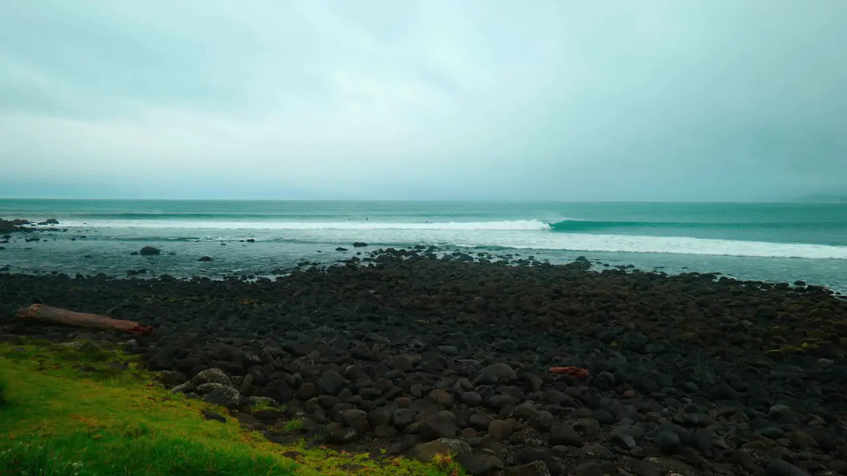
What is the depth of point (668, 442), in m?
4.430
